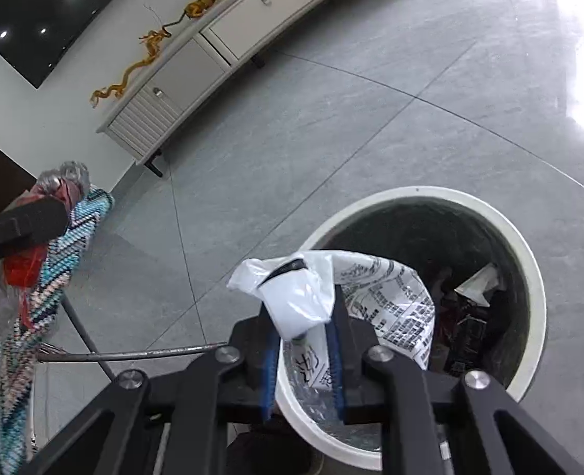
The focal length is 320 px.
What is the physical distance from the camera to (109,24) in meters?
1.11

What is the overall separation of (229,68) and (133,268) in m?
0.97

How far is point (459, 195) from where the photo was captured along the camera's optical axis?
0.816ft

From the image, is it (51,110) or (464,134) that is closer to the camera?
(464,134)

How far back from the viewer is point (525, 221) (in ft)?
1.39

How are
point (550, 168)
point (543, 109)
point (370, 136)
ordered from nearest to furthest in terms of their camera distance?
point (550, 168), point (543, 109), point (370, 136)

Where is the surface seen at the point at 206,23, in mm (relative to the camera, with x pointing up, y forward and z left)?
(918, 1114, 385)

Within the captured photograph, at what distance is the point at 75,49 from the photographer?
3.622ft

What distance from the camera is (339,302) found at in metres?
0.11

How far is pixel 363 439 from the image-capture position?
224 mm

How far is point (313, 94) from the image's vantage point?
3.277ft

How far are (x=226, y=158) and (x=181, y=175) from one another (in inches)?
12.00

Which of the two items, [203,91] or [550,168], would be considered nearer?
[550,168]

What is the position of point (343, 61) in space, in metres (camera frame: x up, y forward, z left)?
(0.628, 1.005, -0.183)

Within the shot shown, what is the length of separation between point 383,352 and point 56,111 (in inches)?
73.45

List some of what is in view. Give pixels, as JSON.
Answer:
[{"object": "white printed wrapper", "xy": [360, 286]}]

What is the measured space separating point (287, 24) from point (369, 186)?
1.07 metres

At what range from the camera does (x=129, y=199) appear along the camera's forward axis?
1618 millimetres
